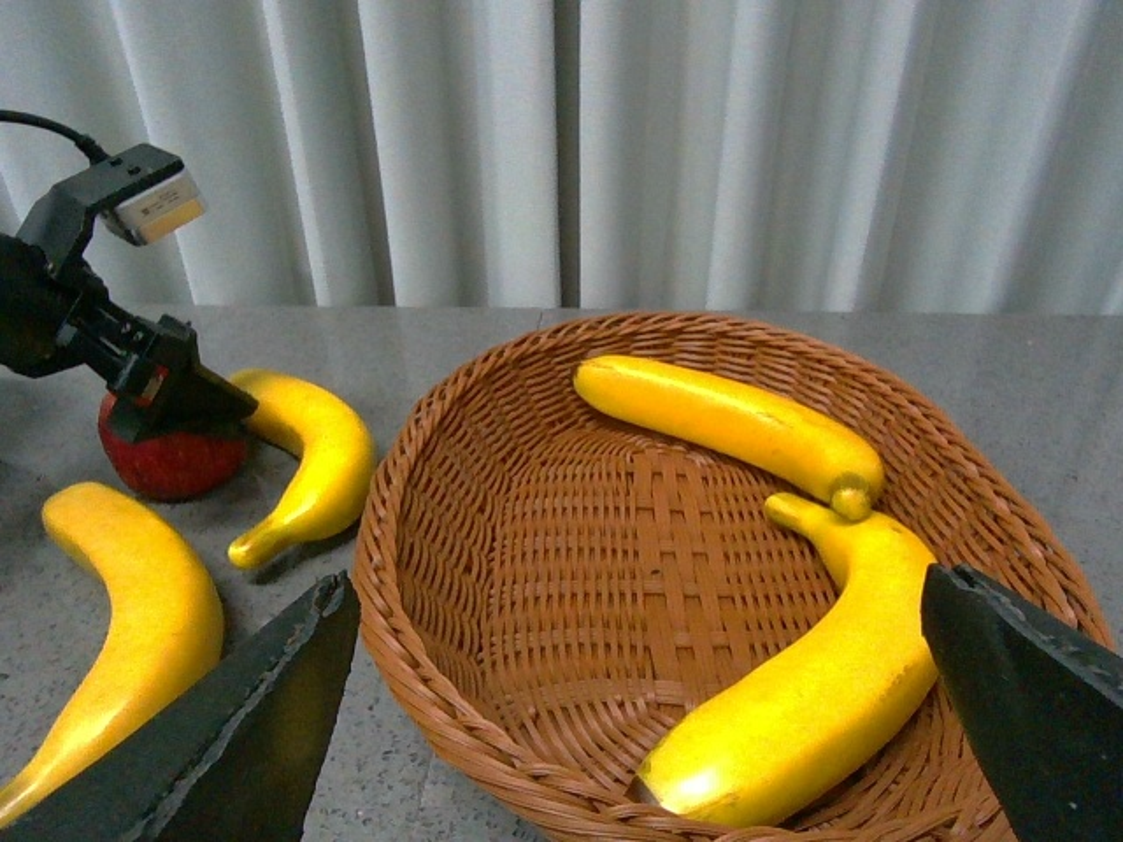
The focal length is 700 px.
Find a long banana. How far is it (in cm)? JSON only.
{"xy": [762, 428], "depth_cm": 35.9}
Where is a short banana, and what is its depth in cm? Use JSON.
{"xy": [162, 644], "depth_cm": 25.1}
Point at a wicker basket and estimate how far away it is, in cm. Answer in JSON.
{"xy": [571, 570], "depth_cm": 32.1}
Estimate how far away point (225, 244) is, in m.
0.622
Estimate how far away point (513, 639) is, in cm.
28.6
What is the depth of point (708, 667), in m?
0.275
